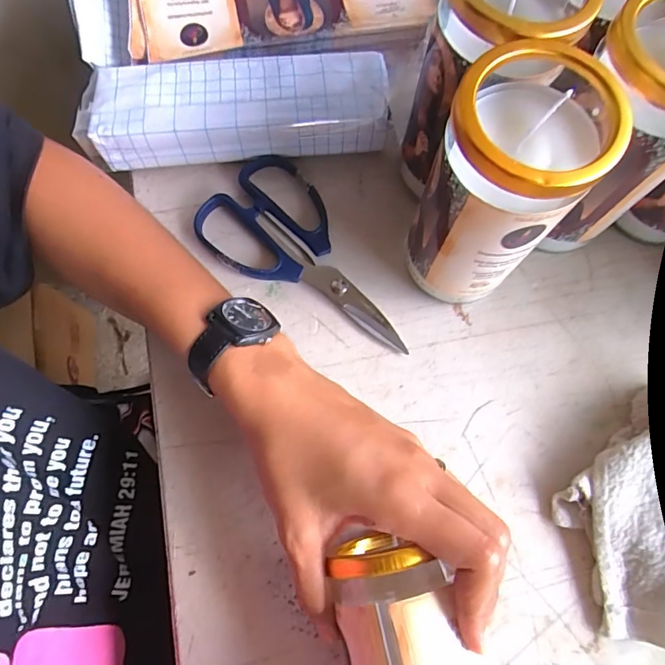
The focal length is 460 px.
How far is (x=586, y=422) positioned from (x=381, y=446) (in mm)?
156

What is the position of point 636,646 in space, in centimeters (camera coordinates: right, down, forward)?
(16.7, 17.3, 25.3)

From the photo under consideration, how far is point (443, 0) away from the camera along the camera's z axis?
0.22m

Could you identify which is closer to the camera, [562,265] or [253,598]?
[253,598]

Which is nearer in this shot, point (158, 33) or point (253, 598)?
point (253, 598)

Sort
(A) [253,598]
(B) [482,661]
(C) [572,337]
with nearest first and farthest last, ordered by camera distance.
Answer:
(B) [482,661]
(A) [253,598]
(C) [572,337]

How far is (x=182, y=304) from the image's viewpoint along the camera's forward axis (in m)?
0.24

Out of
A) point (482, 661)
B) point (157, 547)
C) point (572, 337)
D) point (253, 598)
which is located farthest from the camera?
point (157, 547)

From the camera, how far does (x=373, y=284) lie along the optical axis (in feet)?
1.03

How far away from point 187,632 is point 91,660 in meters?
0.07

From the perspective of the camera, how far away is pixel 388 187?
337 mm

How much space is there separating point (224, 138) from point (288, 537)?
251 mm

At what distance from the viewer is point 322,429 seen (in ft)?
0.70

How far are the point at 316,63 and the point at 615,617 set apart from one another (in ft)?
1.28

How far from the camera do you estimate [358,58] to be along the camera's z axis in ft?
1.08

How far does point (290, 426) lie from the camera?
215 millimetres

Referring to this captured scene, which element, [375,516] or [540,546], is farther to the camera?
[540,546]

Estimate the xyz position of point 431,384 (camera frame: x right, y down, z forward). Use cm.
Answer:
(6.4, 3.3, 29.6)

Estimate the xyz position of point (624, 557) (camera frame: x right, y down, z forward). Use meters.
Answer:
(0.162, 0.125, 0.256)

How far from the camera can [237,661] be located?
0.25 meters

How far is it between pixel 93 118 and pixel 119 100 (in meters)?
0.02

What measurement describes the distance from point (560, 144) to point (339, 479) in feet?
0.61

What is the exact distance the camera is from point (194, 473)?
0.908 ft
